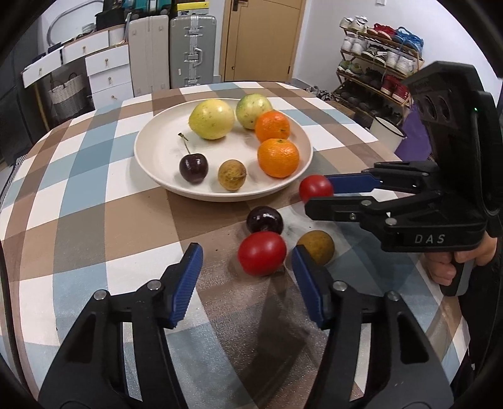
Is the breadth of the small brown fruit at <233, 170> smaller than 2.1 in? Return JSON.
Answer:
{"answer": true}
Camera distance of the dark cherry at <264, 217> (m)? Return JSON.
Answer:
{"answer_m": 0.156}
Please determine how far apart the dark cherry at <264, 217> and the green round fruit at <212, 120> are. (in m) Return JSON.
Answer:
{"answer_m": 0.143}
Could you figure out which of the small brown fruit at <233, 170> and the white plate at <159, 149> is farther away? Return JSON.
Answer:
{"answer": "white plate"}
